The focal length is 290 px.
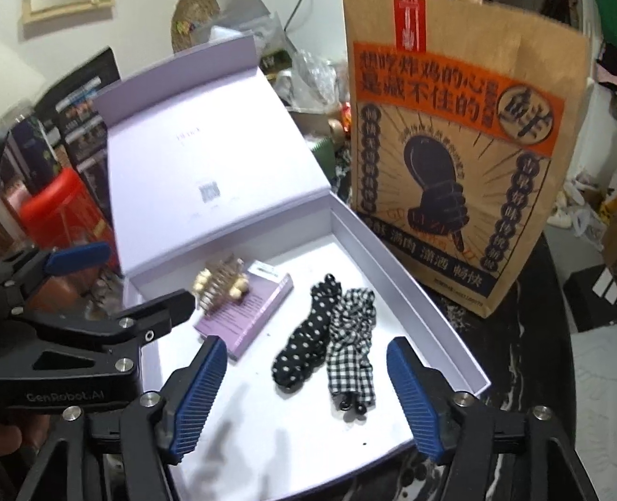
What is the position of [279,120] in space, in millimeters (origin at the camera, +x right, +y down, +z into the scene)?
(-32, -147, 304)

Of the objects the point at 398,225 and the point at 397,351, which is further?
the point at 398,225

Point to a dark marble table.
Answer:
[501,482]

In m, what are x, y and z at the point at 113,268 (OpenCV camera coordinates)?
(-0.235, 0.019, 0.294)

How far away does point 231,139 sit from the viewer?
0.293 m

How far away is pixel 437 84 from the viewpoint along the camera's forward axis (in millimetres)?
141

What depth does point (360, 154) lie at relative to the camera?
220 mm

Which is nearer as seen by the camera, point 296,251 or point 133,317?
point 133,317

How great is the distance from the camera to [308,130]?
333 mm

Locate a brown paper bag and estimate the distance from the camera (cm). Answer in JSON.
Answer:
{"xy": [454, 138], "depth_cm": 15.7}

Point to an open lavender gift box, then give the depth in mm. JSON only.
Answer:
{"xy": [408, 283], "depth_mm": 200}

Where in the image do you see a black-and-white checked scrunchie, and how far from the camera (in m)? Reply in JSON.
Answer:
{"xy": [351, 345], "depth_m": 0.192}

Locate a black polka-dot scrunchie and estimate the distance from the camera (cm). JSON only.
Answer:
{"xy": [307, 342], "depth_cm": 20.5}

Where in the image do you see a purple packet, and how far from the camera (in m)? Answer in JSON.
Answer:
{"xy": [256, 312], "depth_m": 0.242}

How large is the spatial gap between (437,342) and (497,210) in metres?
0.098

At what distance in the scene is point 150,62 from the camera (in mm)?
537

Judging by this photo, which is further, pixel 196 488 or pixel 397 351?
pixel 196 488

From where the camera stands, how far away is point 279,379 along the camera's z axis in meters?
0.194

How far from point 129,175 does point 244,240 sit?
0.159 metres

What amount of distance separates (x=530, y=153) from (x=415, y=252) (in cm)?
13.3

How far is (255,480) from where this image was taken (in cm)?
15.6

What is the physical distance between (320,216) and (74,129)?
370mm

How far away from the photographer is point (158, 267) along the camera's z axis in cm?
25.2
